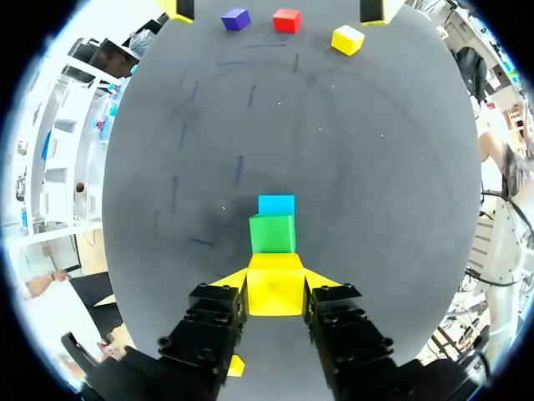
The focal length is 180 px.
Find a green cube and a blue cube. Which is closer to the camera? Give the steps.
Green cube: at (271, 231), depth: about 12.0 cm
Blue cube: at (279, 205), depth: about 14.7 cm
Depths: 12.0 < 14.7
Closer to the camera: green cube
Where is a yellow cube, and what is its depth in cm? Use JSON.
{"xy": [275, 275], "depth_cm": 8.8}
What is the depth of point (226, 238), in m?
0.187
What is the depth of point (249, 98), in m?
0.174
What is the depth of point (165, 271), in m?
0.203
